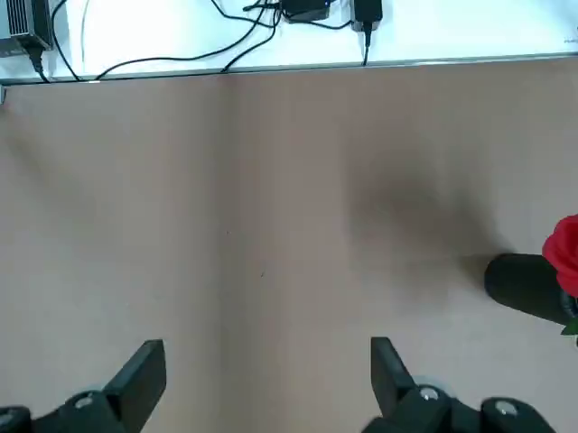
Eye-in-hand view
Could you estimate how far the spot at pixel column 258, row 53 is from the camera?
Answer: 67.4 centimeters
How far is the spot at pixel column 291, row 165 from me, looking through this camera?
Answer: 65.2 centimeters
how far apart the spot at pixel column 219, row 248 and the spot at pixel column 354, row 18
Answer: 49.7 centimeters
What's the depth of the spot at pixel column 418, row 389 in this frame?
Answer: 9.9 centimeters
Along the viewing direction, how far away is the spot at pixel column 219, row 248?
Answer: 64.3 centimeters
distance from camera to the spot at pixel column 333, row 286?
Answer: 63.6 centimeters
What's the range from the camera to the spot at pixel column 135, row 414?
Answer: 11.3 centimeters
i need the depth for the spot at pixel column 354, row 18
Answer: 64.9 centimeters
